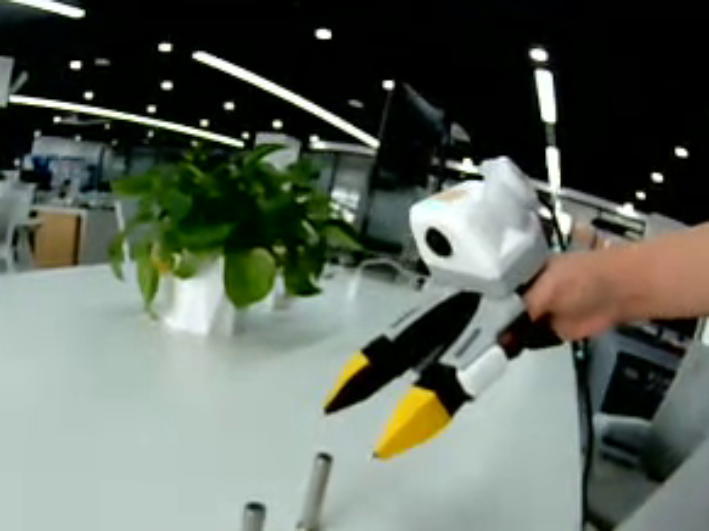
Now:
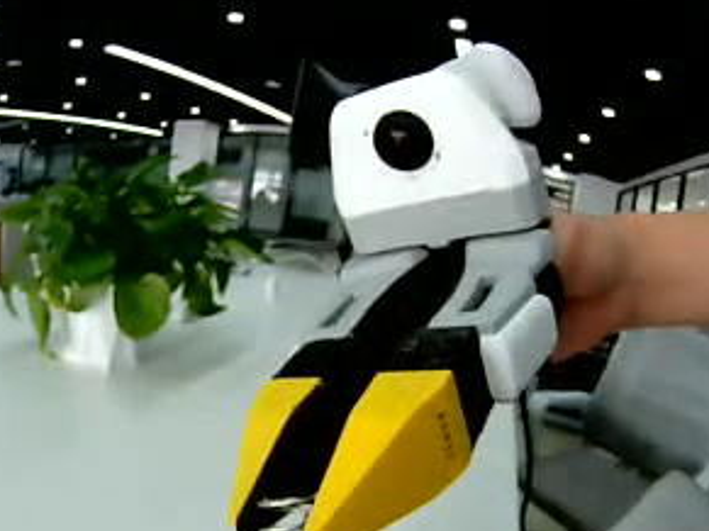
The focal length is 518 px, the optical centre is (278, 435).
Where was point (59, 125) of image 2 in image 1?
[141, 127]
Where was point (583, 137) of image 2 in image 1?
[656, 176]
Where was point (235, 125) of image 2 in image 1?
[316, 142]
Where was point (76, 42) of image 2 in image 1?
[165, 46]
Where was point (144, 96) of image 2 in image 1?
[228, 105]
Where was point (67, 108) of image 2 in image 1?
[150, 111]
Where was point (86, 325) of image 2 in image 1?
[191, 292]
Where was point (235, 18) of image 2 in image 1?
[322, 34]
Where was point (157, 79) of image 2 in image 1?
[242, 89]
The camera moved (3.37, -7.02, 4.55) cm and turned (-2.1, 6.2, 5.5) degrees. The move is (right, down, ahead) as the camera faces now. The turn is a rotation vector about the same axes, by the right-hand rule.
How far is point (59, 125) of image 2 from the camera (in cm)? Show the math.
Same point in image 1: (141, 127)
Lens distortion: too large to triangulate
Estimated depth ≈ 519.6 cm
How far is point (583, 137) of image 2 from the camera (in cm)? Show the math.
Same point in image 1: (656, 176)
Lens distortion: too large to triangulate
Estimated depth ≈ 462.8 cm
